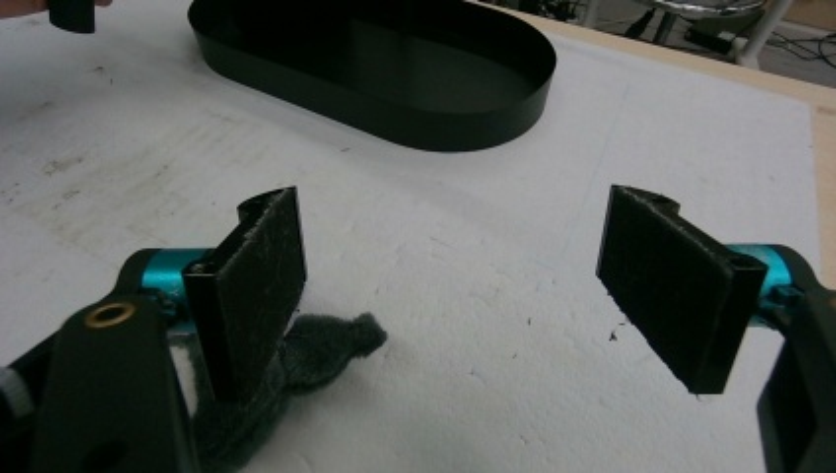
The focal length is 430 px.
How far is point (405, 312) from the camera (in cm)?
20.0
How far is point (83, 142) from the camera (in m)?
0.27
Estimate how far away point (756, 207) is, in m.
0.25
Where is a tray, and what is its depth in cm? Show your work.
Location: (428, 73)
Edges: (223, 75), (551, 75)
Span in the image = 551 - 223 = 328 px
True span: about 24.3 cm
Depth = focal length * true span / span in the image = 430 * 24.3 / 328 = 31.9 cm
